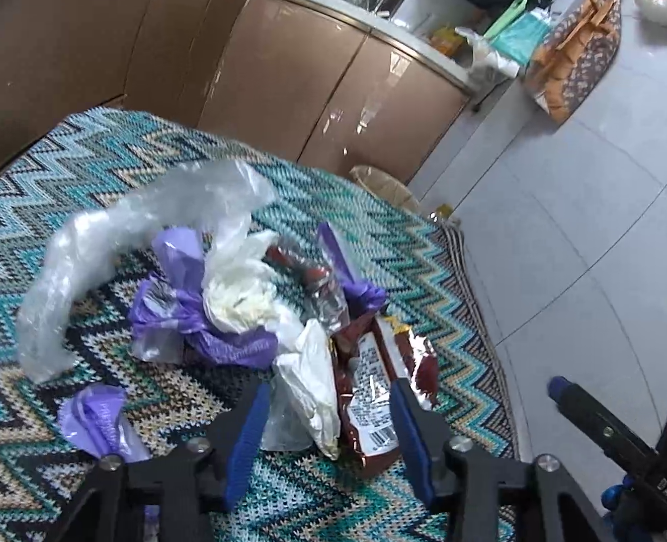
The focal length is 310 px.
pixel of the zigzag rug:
column 283, row 534
